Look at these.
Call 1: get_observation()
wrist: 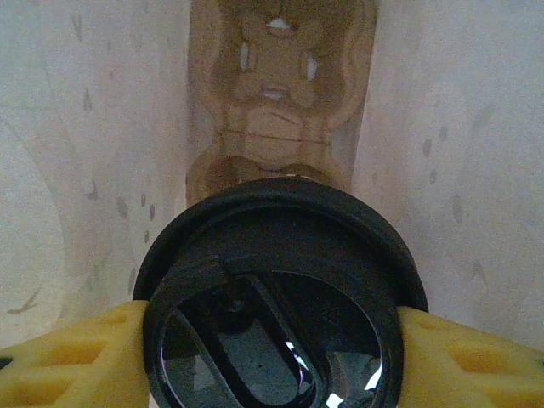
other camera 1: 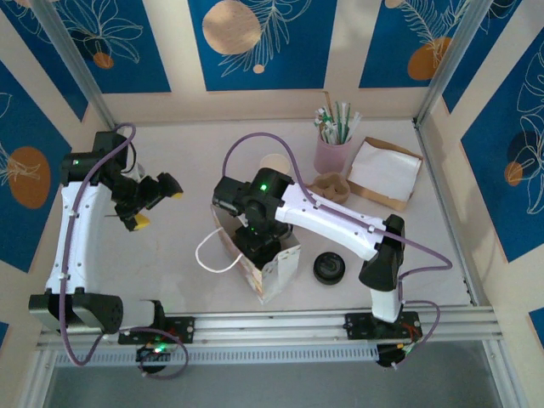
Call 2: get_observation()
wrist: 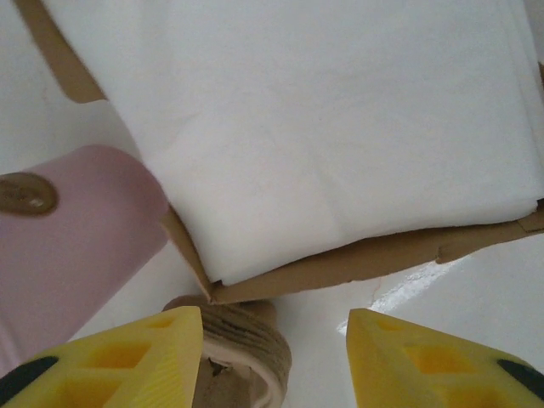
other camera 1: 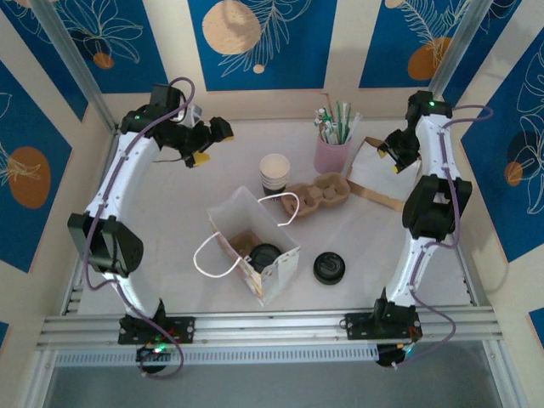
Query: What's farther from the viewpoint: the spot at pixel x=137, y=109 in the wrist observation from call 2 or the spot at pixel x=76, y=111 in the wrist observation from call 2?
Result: The spot at pixel x=76, y=111 in the wrist observation from call 2 is farther.
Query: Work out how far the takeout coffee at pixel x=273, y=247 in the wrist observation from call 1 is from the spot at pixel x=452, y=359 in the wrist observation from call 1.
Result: About 42 millimetres apart.
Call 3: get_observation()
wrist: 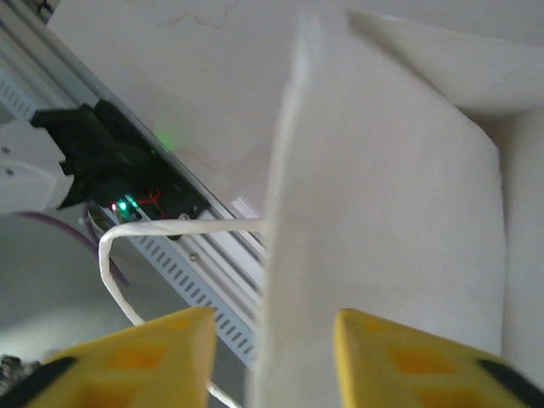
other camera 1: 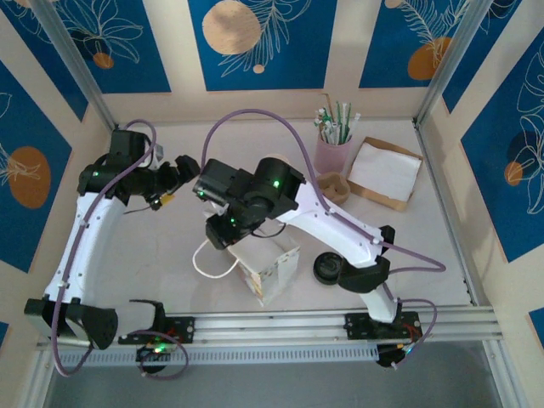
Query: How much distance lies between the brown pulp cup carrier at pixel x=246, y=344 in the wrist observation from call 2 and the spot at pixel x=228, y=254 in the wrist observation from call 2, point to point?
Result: That's roughly 60 millimetres.
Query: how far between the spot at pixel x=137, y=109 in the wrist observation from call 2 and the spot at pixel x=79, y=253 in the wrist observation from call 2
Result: About 90 millimetres.
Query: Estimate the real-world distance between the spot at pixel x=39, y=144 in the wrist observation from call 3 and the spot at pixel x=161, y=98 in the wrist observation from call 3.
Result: They're about 180 millimetres apart.
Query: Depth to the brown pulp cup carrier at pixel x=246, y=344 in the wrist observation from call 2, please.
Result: Looks like 216 millimetres.
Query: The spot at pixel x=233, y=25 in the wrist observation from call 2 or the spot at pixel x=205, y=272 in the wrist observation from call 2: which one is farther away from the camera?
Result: The spot at pixel x=205, y=272 in the wrist observation from call 2, I'd say.
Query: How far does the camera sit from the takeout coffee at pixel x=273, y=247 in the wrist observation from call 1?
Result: That's 73 millimetres.
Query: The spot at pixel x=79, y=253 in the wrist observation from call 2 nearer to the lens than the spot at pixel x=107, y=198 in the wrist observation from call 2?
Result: Yes.
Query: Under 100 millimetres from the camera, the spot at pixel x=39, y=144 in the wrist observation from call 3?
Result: No.
